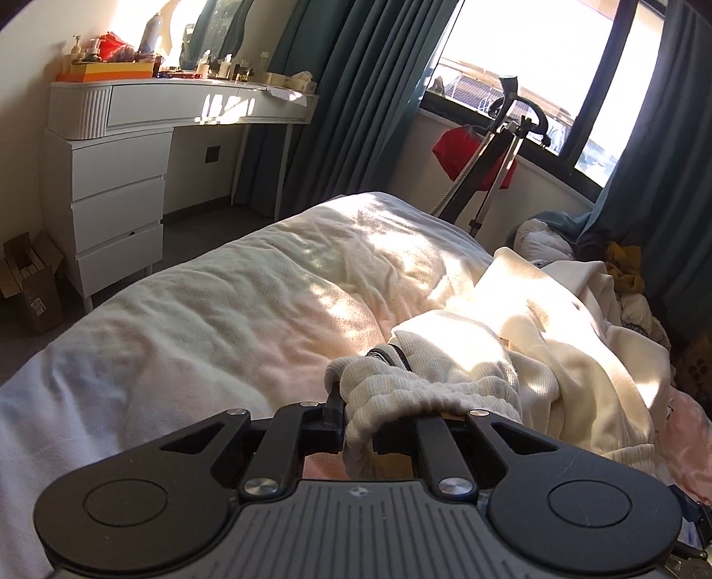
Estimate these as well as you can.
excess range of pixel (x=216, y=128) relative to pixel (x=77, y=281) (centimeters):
64.2
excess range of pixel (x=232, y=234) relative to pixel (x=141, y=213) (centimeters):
70.5
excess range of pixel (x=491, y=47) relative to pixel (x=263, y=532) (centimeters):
115.4
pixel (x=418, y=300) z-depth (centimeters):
38.6
